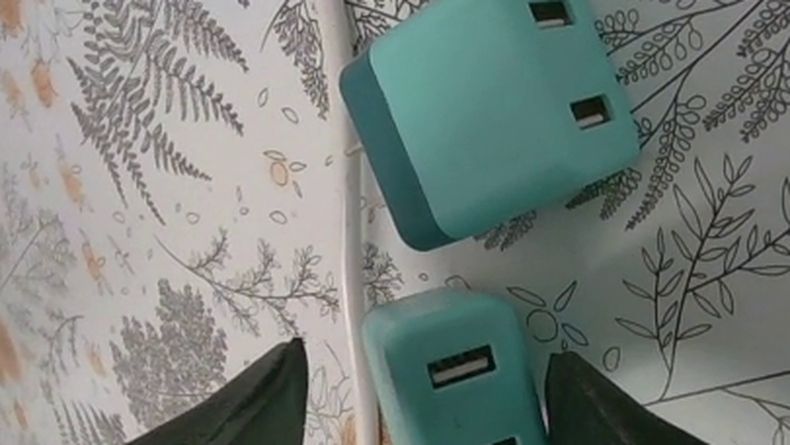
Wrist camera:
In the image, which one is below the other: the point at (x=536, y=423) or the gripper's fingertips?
the point at (x=536, y=423)
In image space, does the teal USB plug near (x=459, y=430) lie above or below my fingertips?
below
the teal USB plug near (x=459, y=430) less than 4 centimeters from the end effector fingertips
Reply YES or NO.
YES
